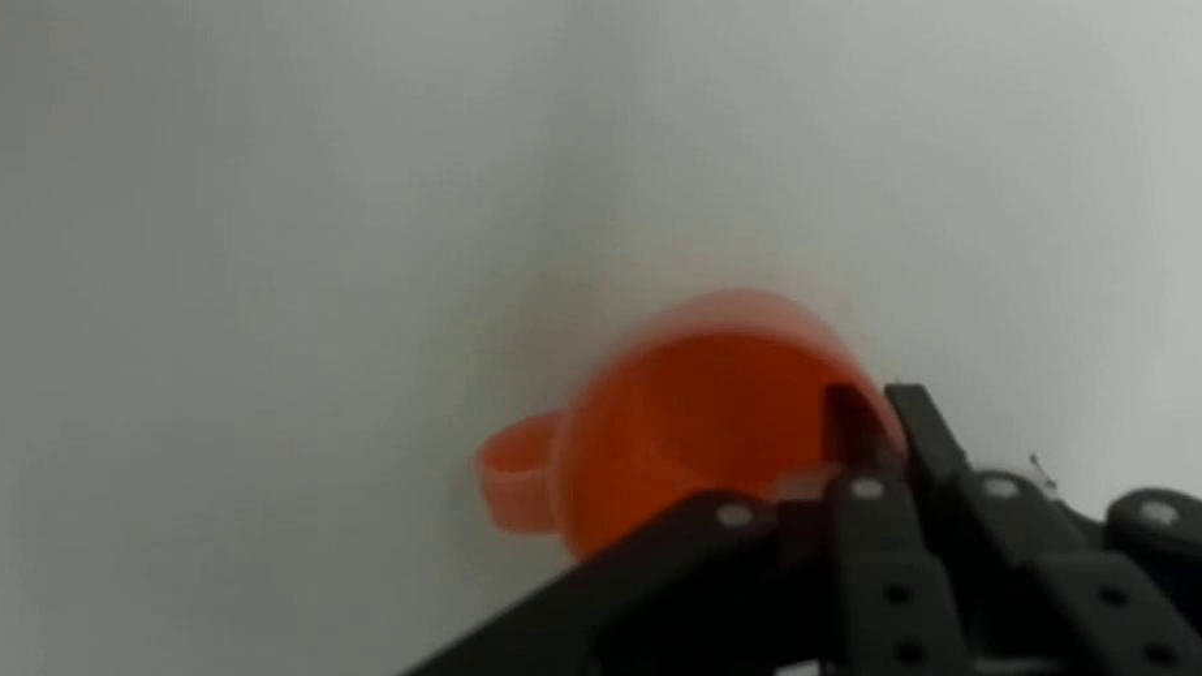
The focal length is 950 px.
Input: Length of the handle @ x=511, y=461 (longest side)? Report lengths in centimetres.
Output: 2.0 centimetres.
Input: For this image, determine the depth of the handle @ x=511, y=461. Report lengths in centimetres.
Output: 17.7 centimetres.
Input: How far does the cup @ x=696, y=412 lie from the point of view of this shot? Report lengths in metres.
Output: 0.181 metres.
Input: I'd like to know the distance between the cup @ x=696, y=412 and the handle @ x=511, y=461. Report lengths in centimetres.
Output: 3.6 centimetres.
